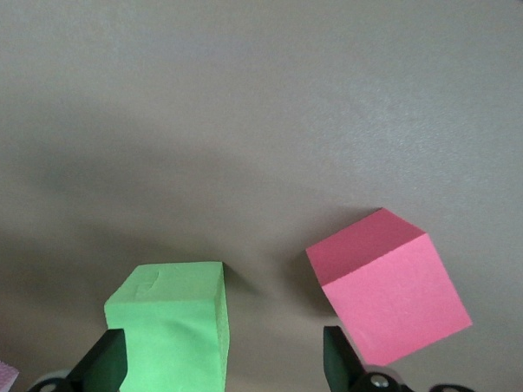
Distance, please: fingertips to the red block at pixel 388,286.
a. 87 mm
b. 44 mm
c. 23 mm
a
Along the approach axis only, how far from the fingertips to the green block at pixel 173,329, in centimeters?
1.3 cm
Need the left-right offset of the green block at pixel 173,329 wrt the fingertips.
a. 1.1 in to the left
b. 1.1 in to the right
a
